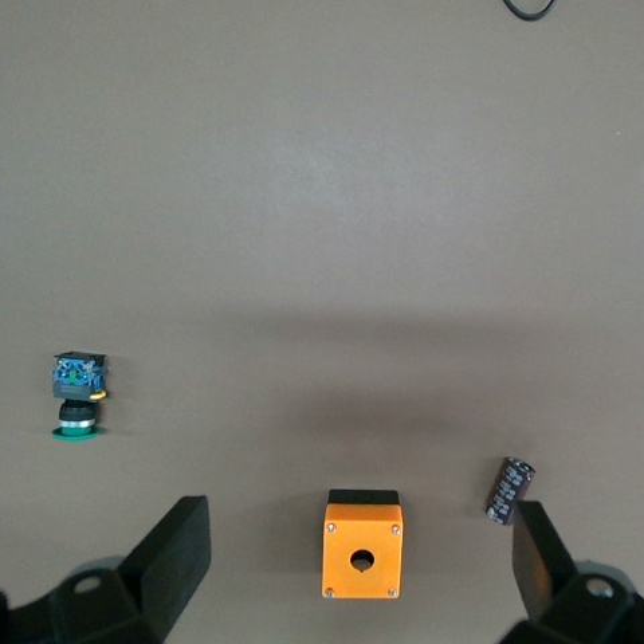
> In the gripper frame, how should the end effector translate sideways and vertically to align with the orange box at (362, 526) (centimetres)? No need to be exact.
left 2cm and down 16cm
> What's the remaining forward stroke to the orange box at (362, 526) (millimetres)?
291mm
